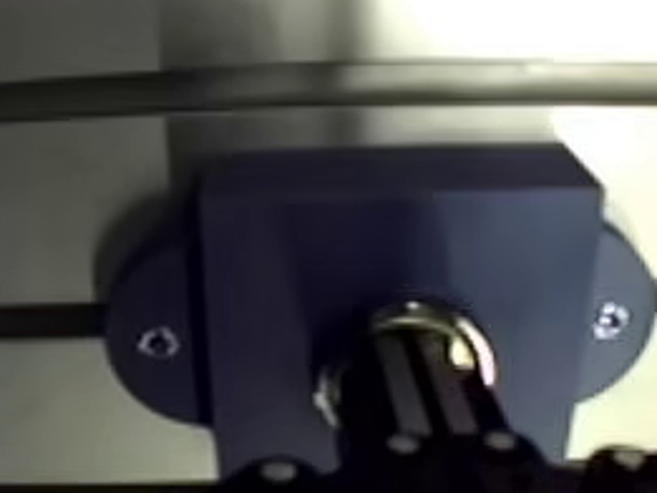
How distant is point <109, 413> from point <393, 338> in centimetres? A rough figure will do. approx. 8 cm
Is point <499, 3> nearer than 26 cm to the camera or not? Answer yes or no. yes
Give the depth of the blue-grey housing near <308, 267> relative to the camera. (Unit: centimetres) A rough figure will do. approx. 18 cm
